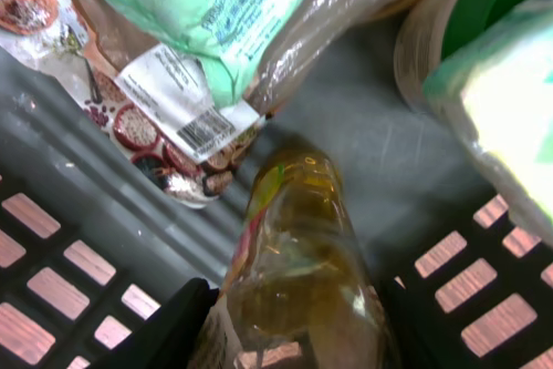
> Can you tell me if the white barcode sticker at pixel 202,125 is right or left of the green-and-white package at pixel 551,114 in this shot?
left
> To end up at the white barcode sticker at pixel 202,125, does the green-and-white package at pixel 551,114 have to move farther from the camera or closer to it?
farther
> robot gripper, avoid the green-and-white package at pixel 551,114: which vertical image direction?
down
